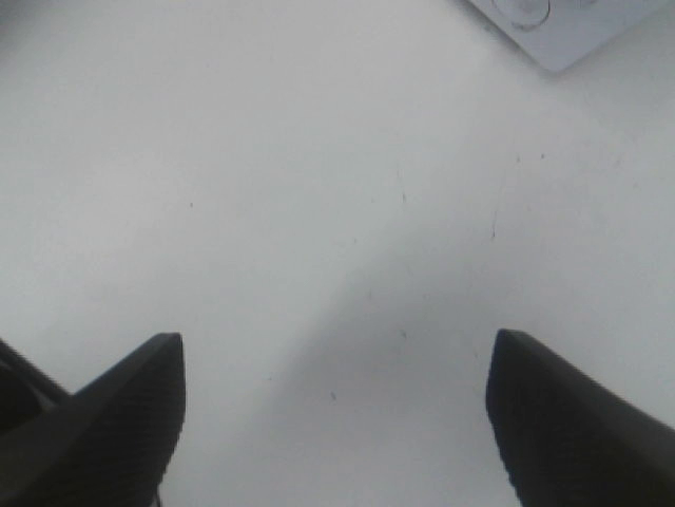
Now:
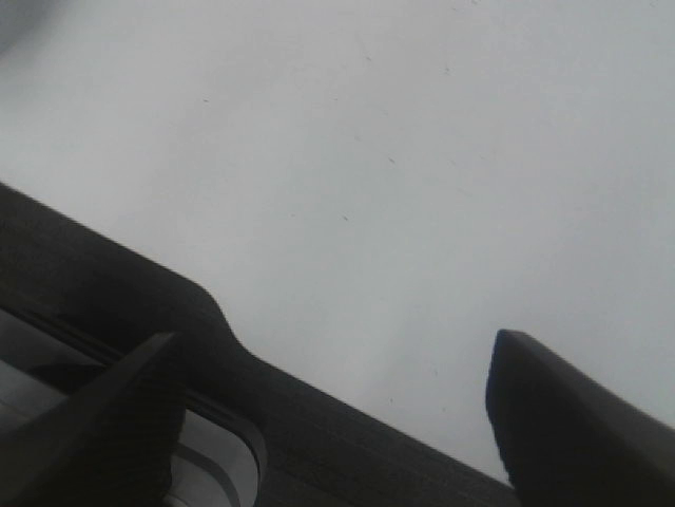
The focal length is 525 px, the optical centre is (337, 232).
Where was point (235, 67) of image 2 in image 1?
[251, 179]
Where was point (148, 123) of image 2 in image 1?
[120, 224]
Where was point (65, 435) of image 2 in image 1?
on the gripper
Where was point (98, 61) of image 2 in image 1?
[74, 123]
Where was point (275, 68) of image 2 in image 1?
[300, 194]
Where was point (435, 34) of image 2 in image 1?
[498, 202]
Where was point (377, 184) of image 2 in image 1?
[384, 374]
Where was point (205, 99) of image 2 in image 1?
[201, 212]
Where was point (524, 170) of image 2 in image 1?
hidden
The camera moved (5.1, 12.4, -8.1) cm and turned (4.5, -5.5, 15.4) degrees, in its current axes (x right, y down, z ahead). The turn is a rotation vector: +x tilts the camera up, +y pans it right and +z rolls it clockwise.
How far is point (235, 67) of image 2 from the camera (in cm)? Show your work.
Same point in image 1: (251, 179)
Lens distortion: small
Without the rotation = (251, 179) rotated by (-4.5, 5.5, -15.4) degrees = (296, 238)
Parallax in y = 238 − 67 = 171 px
Pixels from centre = 238 − 232 = 6 px
Depth = (focal length × move down − pixels from centre × move ahead) ÷ parallax = (525 × 12.4 − 6 × (-8.1)) ÷ 171 = (6510 − (-48.6)) ÷ 171 = 6558.6 ÷ 171 = 38.4 cm
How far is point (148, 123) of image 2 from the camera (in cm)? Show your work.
Same point in image 1: (120, 224)
Lens distortion: small
Without the rotation = (120, 224) rotated by (-4.5, 5.5, -15.4) degrees = (186, 314)
Parallax in y = 314 − 123 = 191 px
Pixels from centre = 314 − 232 = 82 px
Depth = (focal length × move down − pixels from centre × move ahead) ÷ parallax = (525 × 12.4 − 82 × (-8.1)) ÷ 191 = (6510 − (-664.2)) ÷ 191 = 7174.2 ÷ 191 = 37.6 cm
